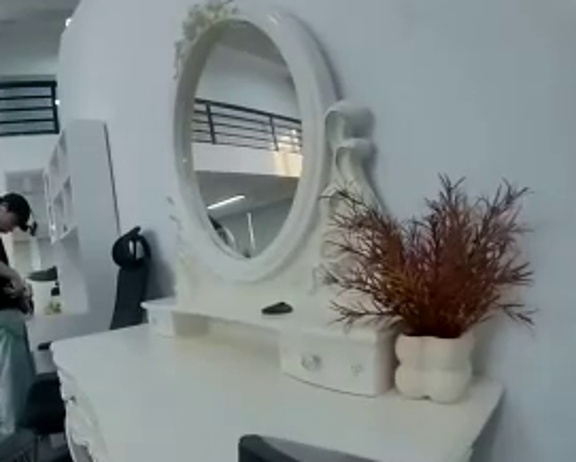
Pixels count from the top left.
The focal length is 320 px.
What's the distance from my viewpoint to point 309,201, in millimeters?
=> Its depth is about 615 millimeters.
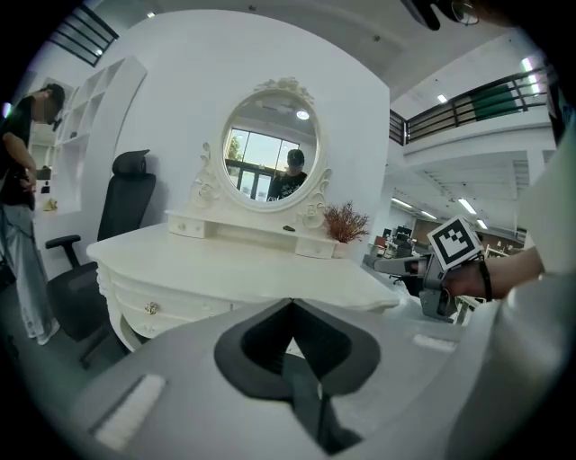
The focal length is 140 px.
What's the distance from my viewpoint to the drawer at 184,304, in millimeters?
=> Its depth is about 237 millimeters.
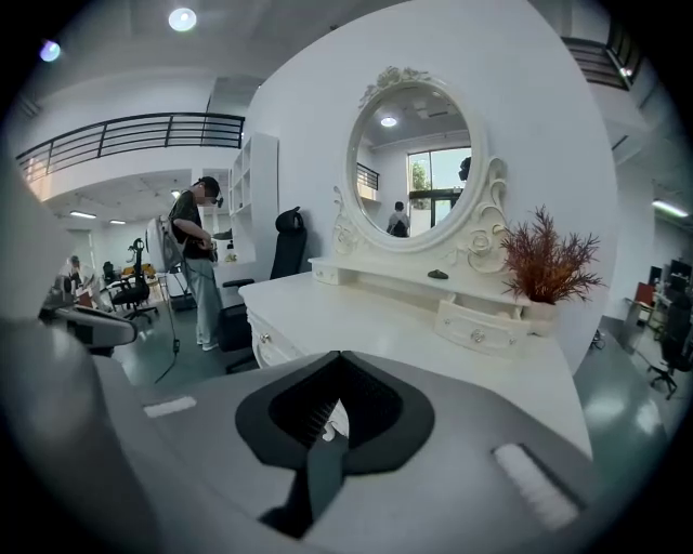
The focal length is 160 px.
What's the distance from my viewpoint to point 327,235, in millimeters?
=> Its depth is about 900 millimeters.
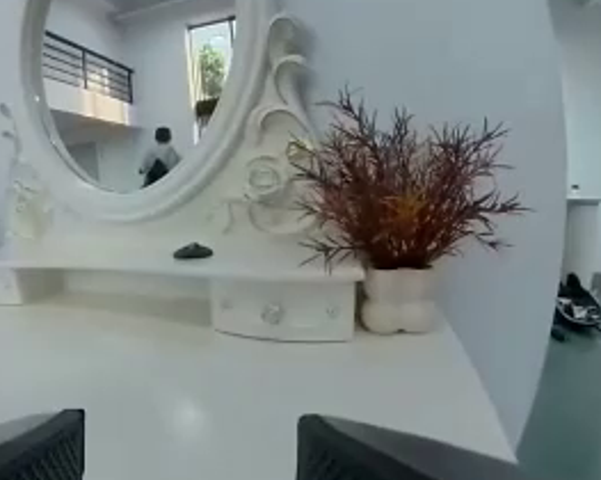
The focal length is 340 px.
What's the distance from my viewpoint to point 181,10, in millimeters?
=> Its depth is about 498 millimeters.
